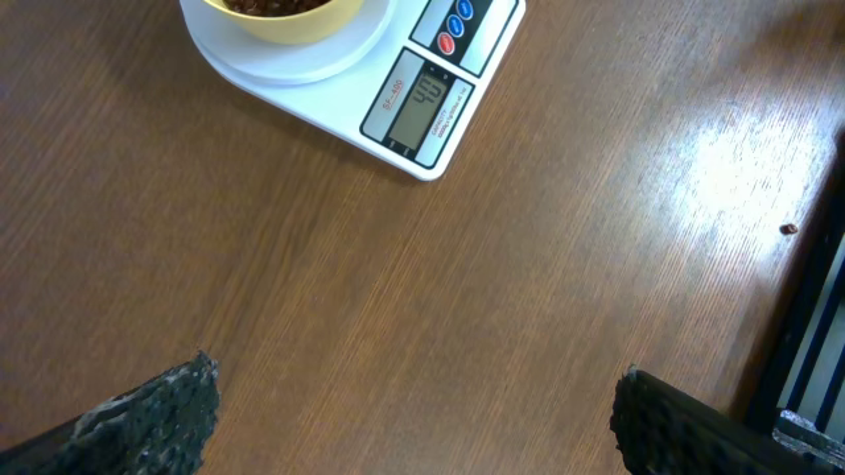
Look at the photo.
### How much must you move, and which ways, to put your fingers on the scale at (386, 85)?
Left 2.4 centimetres, then up 3.8 centimetres, then forward 23.1 centimetres.

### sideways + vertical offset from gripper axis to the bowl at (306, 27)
Left 6.5 centimetres, then up 7.3 centimetres.

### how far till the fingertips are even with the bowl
~19.6 centimetres.

